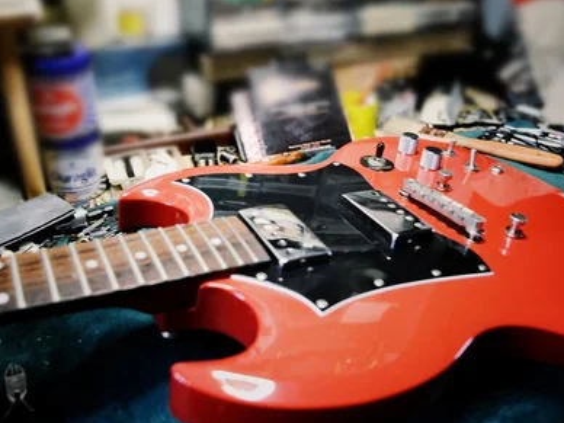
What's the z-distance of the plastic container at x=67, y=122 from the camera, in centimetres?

84.2

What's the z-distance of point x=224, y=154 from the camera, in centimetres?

111.2

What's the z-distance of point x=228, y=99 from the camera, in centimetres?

108.2

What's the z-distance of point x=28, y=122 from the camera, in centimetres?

83.9

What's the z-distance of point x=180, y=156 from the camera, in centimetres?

113.8

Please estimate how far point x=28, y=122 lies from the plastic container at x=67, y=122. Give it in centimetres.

5.2

